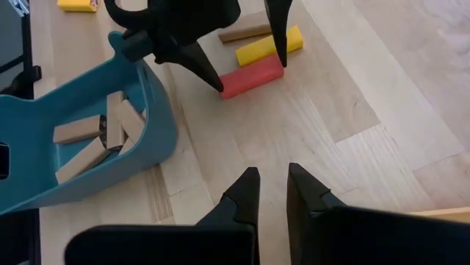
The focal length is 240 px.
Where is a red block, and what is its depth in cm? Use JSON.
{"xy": [250, 76], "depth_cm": 26.7}
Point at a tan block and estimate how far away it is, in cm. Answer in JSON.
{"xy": [246, 32], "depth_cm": 29.2}
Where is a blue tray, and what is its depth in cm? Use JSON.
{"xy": [44, 183], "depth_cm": 30.0}
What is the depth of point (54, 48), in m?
0.394
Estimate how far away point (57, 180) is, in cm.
29.6
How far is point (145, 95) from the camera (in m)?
0.214
